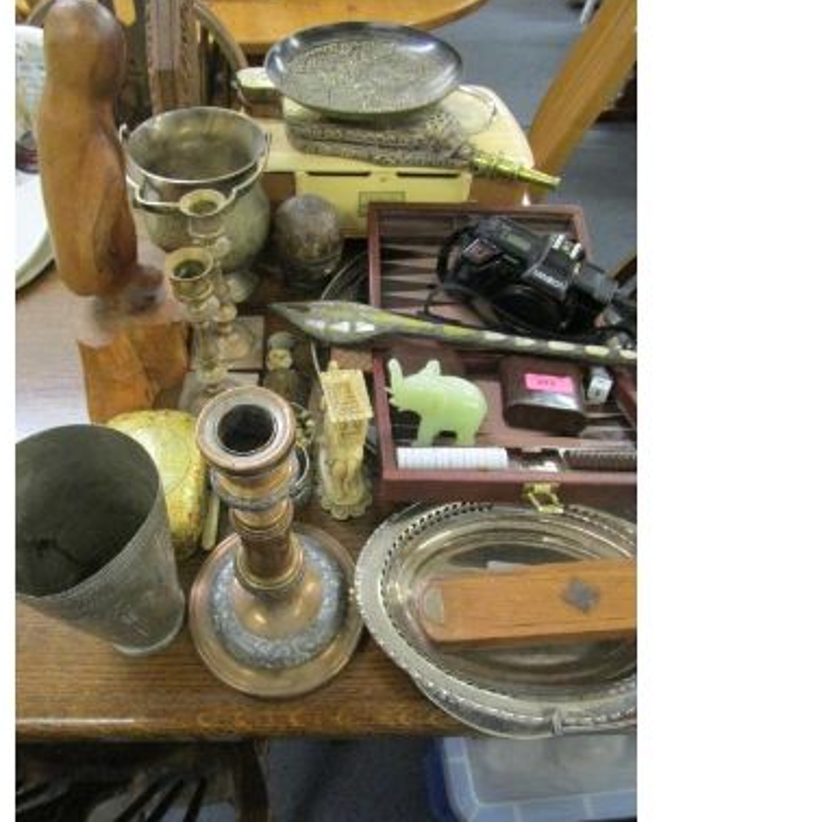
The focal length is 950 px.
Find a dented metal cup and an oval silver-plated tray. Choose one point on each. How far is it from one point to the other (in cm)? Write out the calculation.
Dented metal cup: pixel (96, 538), depth: about 66.2 cm
Oval silver-plated tray: pixel (503, 670), depth: about 64.1 cm
Gap in the image plane: about 29.4 cm
Depth gap = 66.2 - 64.1 = 2.1 cm
Total distance = sqrt(gap in the image plane^2 + depth gap^2) = sqrt(29.4^2 + 2.1^2) = 29.5 cm
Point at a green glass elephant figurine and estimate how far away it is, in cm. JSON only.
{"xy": [438, 403], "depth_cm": 70.8}
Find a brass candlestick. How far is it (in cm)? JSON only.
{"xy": [268, 559], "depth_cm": 62.2}
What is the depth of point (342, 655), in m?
0.645
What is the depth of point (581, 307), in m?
0.810
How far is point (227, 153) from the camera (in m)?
0.801
